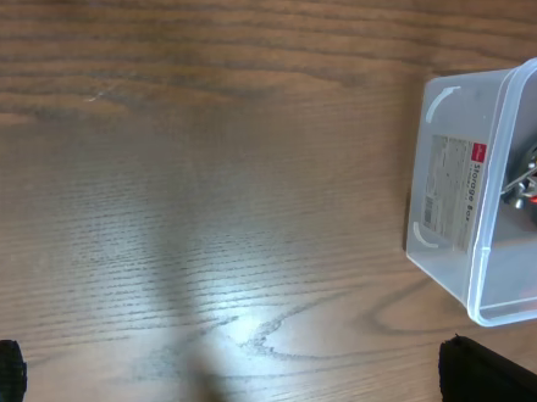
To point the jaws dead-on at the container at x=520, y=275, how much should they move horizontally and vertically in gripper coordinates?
right 29.1 centimeters / down 16.9 centimeters
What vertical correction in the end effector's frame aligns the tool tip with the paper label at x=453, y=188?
down 3.7 centimeters
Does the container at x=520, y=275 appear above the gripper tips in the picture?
yes
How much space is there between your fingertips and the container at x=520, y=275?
43.8 centimeters
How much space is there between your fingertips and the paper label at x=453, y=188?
25.7 centimeters
